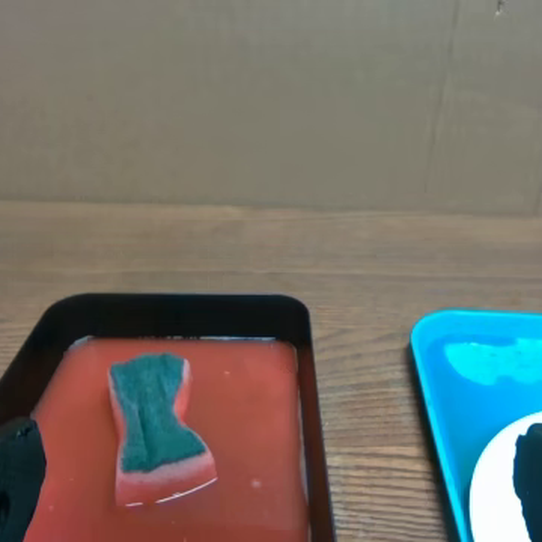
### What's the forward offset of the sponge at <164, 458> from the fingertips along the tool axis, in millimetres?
114

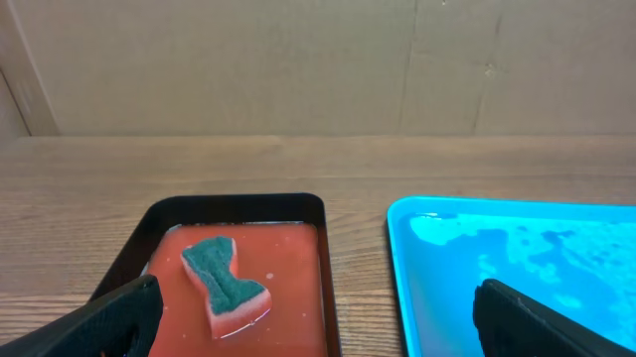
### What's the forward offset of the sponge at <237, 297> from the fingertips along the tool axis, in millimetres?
118

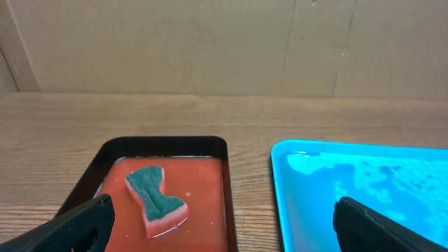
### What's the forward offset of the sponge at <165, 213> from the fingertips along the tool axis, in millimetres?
114

